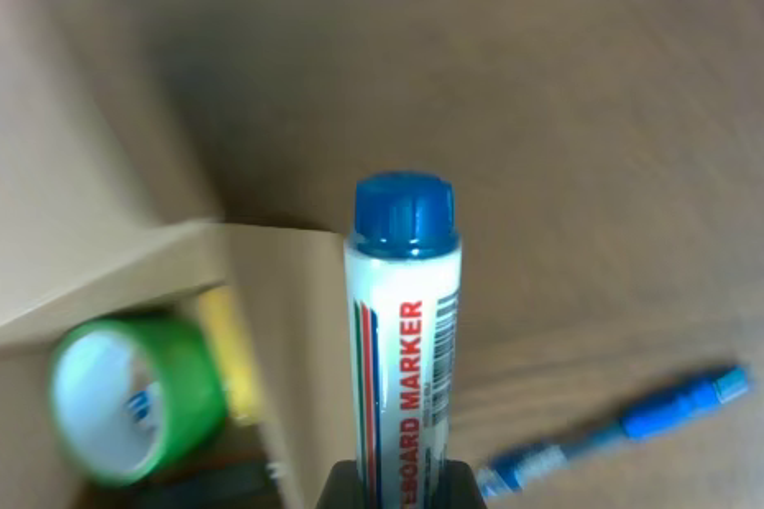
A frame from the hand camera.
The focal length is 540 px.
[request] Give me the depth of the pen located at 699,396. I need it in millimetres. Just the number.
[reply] 225
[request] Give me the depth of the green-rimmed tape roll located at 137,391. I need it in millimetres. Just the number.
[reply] 333
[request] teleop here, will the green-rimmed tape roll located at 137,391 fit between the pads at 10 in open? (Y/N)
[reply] Y
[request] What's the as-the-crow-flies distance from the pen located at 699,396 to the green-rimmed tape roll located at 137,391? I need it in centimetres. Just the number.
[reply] 31.2
